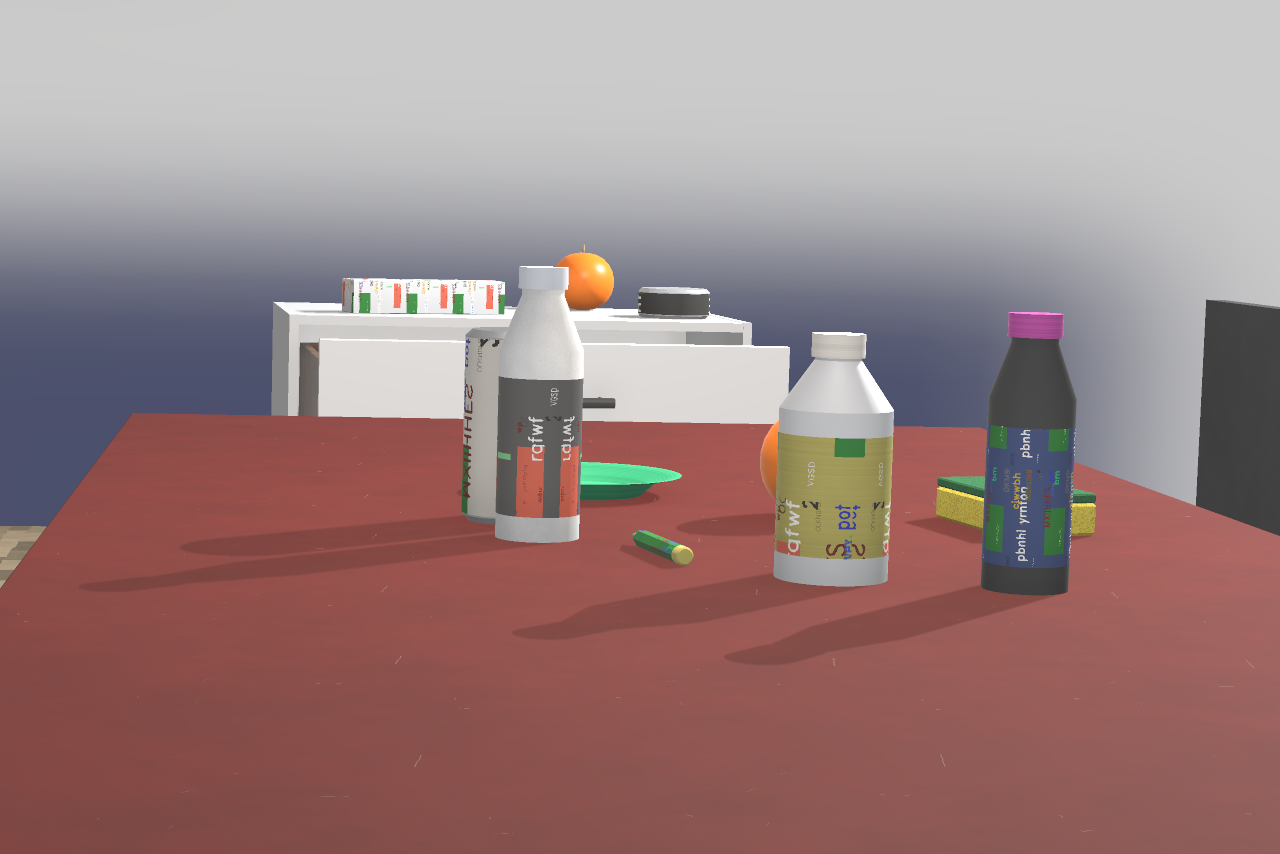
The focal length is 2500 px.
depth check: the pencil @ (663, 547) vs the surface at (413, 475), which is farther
the surface at (413, 475)

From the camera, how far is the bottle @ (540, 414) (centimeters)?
150 centimetres

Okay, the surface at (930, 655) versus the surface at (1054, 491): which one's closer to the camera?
the surface at (930, 655)

